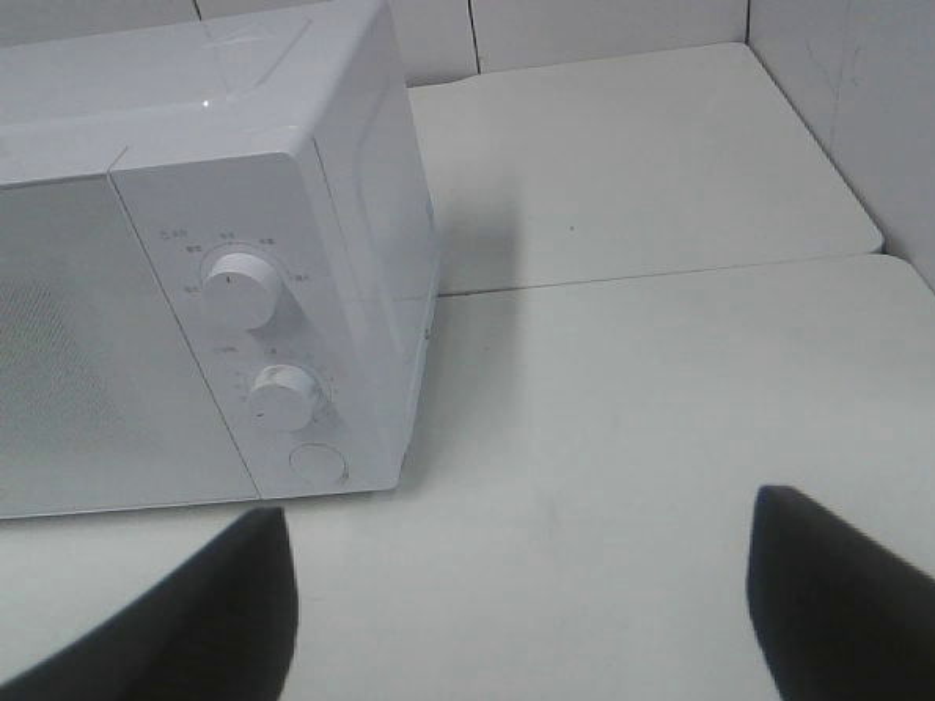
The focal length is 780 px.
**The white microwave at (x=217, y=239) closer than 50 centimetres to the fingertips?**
yes

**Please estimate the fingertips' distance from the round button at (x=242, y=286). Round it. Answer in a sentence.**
The gap from the gripper tips to the round button at (x=242, y=286) is around 31 centimetres.

